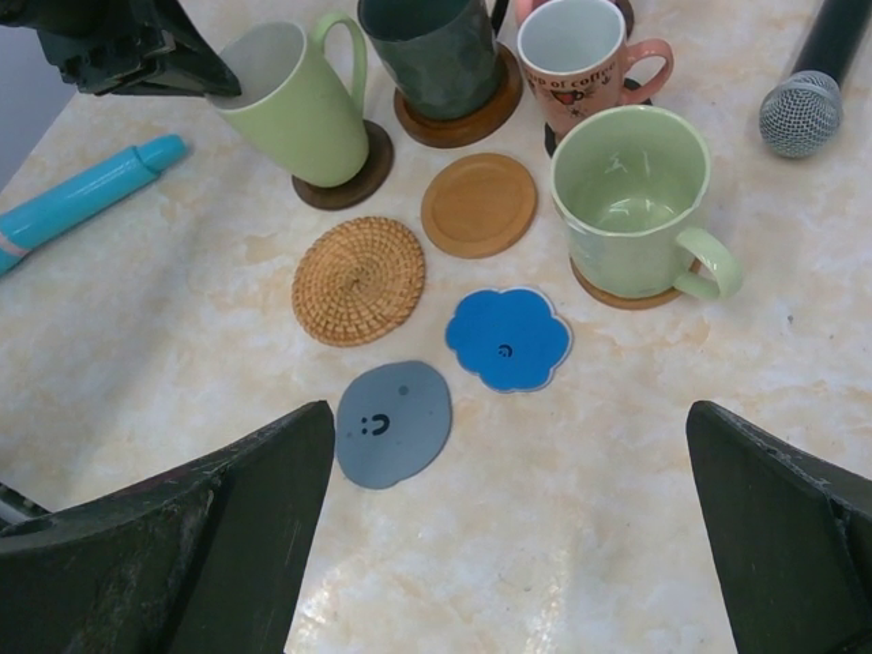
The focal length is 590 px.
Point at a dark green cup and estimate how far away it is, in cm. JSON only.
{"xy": [431, 34], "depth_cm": 39.4}
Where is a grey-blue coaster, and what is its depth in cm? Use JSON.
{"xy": [395, 412], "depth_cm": 40.0}
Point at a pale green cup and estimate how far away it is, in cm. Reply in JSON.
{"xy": [632, 157], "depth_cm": 36.4}
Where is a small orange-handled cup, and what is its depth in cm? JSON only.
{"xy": [575, 55], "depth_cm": 39.9}
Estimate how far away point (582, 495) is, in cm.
35.7
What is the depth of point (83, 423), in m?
0.46
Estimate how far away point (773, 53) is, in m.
0.45
